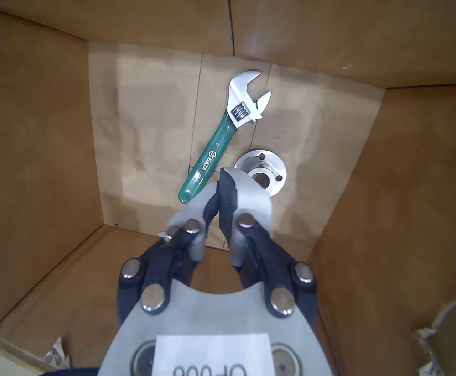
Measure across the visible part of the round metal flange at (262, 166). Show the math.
Actual span ≈ 5.5 cm
Edge pixels: (245, 152), (284, 184)
Span in pixels = √((284 − 245)² + (184 − 152)²) = 50 px
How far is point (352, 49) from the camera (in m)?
0.09
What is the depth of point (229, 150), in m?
0.18
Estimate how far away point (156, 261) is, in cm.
7.0
